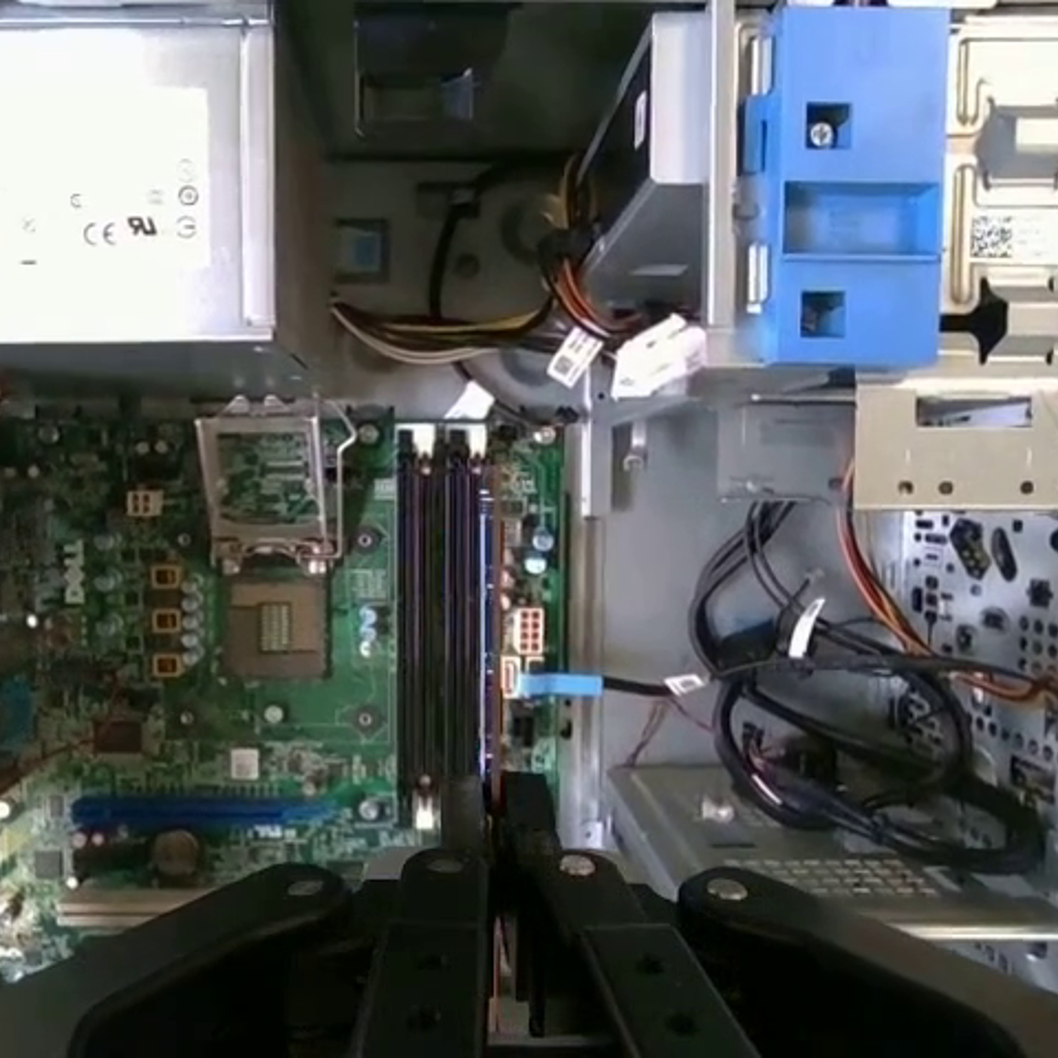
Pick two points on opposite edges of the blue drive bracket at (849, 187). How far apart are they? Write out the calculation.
Actual span ≈ 4.4 cm
Endpoints: (746, 184), (942, 190)
Span in the image = √((942 − 746)² + (190 − 184)²) = 196 px
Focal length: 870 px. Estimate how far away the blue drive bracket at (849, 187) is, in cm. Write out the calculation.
Distance from the camera = focal length × actual span / span in the image = 870 × 4.4 / 196 = 19.5 cm
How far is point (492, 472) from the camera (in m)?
0.358
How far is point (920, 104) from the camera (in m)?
0.200
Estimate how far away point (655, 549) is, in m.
0.377
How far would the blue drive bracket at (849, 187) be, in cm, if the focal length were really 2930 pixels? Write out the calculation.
Distance from the camera = focal length × actual span / span in the image = 2930 × 4.4 / 196 = 65.8 cm
